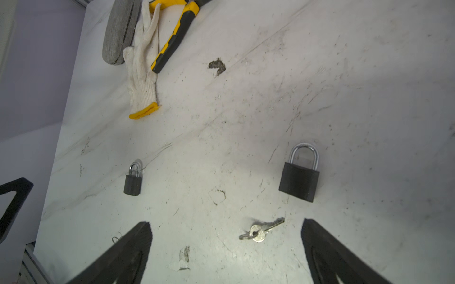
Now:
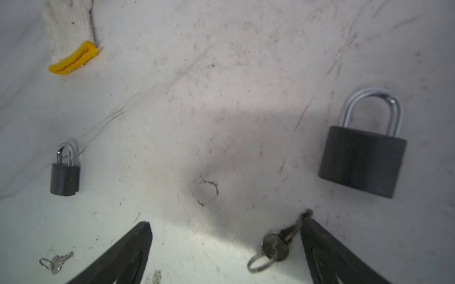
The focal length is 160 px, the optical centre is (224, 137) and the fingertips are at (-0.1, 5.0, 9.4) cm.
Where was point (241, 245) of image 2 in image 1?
[238, 230]
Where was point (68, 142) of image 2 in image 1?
[136, 162]
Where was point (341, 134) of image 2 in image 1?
[288, 167]
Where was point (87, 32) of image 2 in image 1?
[153, 96]
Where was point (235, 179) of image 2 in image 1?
[235, 190]
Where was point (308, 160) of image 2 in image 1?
[275, 180]
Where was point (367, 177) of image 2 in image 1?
[303, 191]
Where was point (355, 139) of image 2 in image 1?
[294, 170]
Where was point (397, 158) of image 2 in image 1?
[315, 181]
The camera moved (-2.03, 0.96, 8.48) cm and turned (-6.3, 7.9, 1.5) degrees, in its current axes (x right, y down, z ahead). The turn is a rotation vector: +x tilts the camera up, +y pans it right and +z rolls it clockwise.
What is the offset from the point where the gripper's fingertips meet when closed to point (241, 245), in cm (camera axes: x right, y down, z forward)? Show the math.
Match in image 1: (238, 230)
Lens distortion: small
With the camera's turn undone = (238, 230) rotated by (6.3, -7.9, -1.5) degrees = (218, 207)
Parallax in y = 207 - 245 = -38 px
Pixels from centre = 207 - 137 = 70 px
Depth = (focal length * move down - pixels from centre * move ahead) / parallax = (160 * 0.96 - 70 * 8.48) / (-38) = (153.6 - 593.6) / (-38) = -440 / (-38) = 11.6 cm
Right of the camera ≈ 1.2 cm
Down from the camera ≈ 7.4 cm
Offset = (right, down, depth) - fingertips = (1.2, 7.4, 11.6) - (-0.1, 5.0, 9.4) = (1.3, 2.4, 2.2) cm
Would closing now pinch that exact spot? no
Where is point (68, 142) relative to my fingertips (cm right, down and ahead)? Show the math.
Match in image 1: (136, 162)
Lens distortion: small
With the camera's turn undone = (136, 162) rotated by (6.3, -7.9, -1.5) degrees = (107, 148)
Parallax in x = 107 - 68 = 39 px
Pixels from centre = 107 - 224 = -117 px
Depth = (focal length * move right - pixels from centre * move ahead) / parallax = (160 * (-2.03) - (-117) * 8.48) / 39 = (-324.8 - (-992.16)) / 39 = 667.36 / 39 = 17.1 cm
Right of the camera = (x - centre x) * depth / focal length = (68 - 224) * 17.1 / 160 = -16.7 cm
Down from the camera = (y - centre y) * depth / focal length = (142 - 137) * 17.1 / 160 = 0.5 cm
Offset = (right, down, depth) - fingertips = (-16.7, 0.5, 17.1) - (-0.1, 5.0, 9.4) = (-16.6, -4.5, 7.7) cm
Would closing now pinch that exact spot? no
